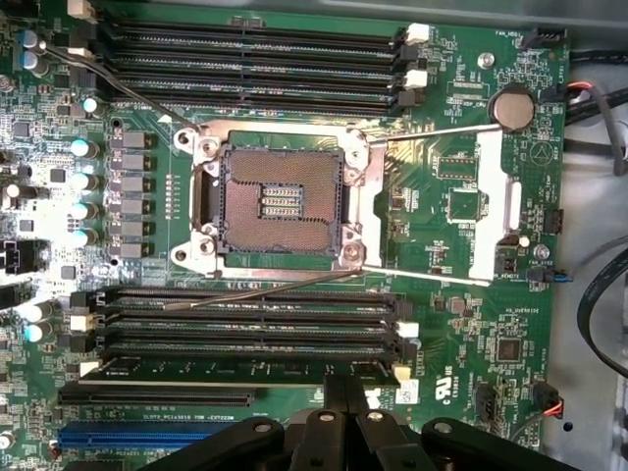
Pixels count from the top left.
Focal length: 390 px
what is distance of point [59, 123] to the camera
18.2 cm
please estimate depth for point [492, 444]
9.1 cm
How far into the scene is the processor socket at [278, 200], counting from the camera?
18.9 cm
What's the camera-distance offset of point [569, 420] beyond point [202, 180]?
3.2 cm
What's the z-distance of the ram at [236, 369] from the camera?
17.6 cm
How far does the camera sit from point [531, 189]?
19.8 cm
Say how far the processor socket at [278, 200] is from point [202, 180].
3.8 cm
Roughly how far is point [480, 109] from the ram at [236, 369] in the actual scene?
17.4 cm
